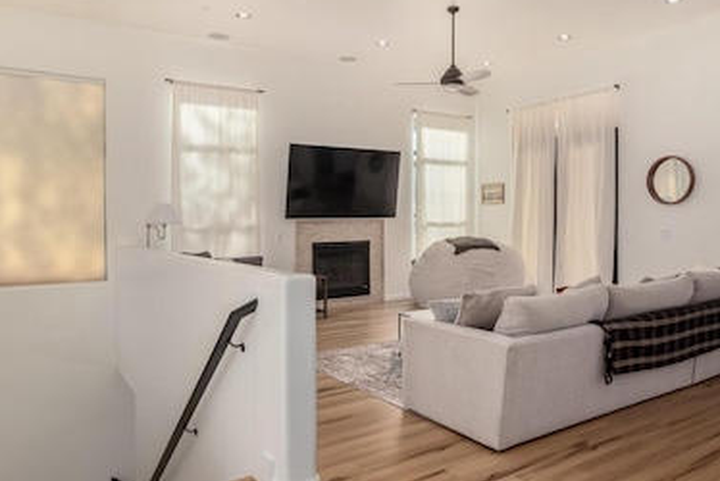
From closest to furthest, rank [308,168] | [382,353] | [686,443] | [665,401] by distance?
[686,443], [665,401], [382,353], [308,168]

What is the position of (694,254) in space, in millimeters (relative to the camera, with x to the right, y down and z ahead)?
(3598, 156, 5989)

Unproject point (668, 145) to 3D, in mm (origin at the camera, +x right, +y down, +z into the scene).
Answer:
(3445, -1062, 6210)

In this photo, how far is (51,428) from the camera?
20.8 ft

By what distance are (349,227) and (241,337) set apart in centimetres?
505

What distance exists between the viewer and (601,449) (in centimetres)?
310

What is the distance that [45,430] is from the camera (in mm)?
6318

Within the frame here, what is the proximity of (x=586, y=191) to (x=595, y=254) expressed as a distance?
2.72 feet

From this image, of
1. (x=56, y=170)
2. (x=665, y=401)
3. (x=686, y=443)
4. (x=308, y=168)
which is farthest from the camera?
(x=308, y=168)

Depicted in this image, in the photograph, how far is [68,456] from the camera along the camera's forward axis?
6.37 meters

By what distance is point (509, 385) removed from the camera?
3093 mm

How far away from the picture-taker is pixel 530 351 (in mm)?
3133

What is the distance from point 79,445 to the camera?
6.45 metres

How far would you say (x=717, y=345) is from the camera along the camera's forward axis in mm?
4109

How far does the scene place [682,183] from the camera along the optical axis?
6.11 m

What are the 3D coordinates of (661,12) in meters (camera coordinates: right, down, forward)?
(3.05, -2.31, 5.62)

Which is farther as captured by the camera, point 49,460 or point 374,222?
point 374,222

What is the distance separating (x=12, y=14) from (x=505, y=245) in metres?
6.16

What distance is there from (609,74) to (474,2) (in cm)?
241

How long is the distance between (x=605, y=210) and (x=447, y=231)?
266 cm

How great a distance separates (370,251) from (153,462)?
159 inches

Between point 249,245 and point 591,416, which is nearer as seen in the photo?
point 591,416

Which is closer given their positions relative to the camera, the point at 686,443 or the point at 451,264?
the point at 686,443
